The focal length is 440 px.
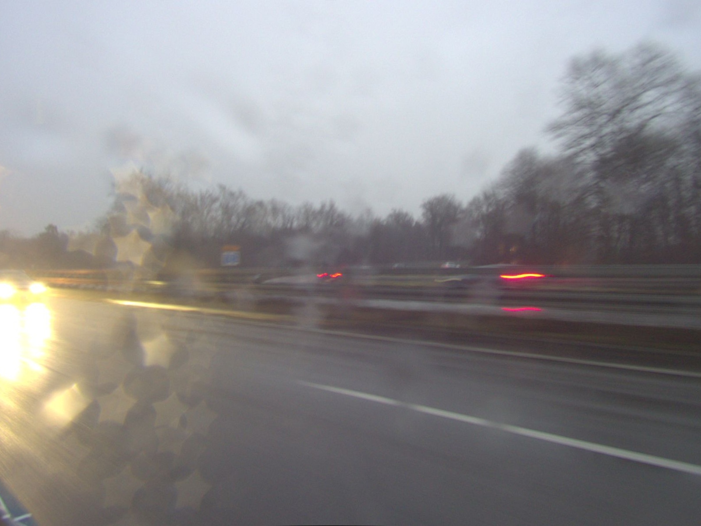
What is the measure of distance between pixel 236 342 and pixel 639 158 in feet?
125

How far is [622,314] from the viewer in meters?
8.31

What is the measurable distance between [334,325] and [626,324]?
614cm

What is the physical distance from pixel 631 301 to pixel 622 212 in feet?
126

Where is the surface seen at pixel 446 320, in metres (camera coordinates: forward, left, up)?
(9.83, -2.13, -1.25)

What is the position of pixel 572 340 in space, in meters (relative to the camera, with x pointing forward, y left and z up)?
(7.92, -3.93, -1.34)

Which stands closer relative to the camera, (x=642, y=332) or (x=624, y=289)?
(x=642, y=332)

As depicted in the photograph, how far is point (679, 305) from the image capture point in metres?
7.60

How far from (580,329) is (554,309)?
28.5 inches

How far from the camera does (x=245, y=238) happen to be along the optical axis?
4102cm

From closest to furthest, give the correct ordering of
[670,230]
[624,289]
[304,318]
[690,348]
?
[690,348]
[624,289]
[304,318]
[670,230]

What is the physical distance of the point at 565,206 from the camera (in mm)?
39819

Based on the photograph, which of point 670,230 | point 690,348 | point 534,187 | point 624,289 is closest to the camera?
point 690,348

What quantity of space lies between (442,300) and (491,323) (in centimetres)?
127

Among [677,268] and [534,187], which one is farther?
[534,187]

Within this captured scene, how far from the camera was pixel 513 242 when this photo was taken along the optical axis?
30.9ft

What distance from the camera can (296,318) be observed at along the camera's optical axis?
39.4 feet

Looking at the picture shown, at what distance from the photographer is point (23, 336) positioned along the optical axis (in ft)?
31.5

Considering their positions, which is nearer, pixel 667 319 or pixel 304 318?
pixel 667 319

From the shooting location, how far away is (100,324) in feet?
38.1

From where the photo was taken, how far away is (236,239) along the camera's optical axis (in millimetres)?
40837

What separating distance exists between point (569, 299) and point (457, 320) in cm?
231

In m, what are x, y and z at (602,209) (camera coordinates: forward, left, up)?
(40.55, -22.78, 4.74)
